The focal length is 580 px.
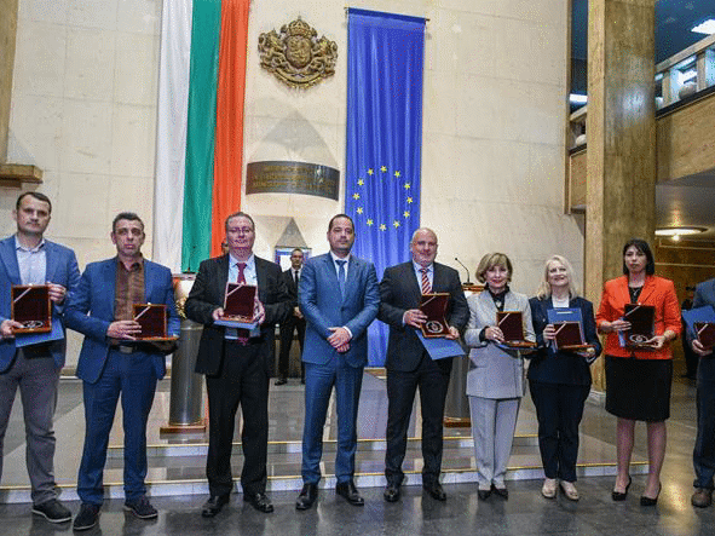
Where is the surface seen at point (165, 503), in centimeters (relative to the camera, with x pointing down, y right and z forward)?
(137, -112, 340)

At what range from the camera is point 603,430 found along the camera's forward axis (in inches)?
217

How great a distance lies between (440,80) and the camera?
9.08 m

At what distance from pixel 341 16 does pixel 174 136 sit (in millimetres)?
3114

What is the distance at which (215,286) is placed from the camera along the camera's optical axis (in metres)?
3.32

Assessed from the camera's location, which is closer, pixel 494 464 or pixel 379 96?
pixel 494 464

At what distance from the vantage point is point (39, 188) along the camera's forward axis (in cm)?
785

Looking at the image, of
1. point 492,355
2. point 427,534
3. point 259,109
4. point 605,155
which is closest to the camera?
point 427,534

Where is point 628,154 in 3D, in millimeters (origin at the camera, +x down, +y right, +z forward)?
(-1416, 3374, 7107)

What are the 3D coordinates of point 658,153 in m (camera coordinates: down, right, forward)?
(-1.48, 3.87, 7.33)

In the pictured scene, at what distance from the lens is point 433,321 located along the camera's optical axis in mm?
3372

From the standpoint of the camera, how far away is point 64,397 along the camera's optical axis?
6560 mm

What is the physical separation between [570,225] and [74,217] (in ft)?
24.6

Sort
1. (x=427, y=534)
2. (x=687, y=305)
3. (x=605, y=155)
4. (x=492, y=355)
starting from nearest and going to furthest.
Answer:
(x=427, y=534) < (x=492, y=355) < (x=605, y=155) < (x=687, y=305)

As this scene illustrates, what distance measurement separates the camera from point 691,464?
4.46m

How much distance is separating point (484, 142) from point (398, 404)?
6.59 meters

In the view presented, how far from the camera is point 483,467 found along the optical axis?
3.60m

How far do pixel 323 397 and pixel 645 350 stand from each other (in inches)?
75.1

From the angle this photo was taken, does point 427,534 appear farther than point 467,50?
No

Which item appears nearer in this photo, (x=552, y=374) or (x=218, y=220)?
(x=552, y=374)

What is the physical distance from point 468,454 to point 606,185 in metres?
4.19

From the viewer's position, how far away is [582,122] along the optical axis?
9.36m

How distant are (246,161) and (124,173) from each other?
1674 mm
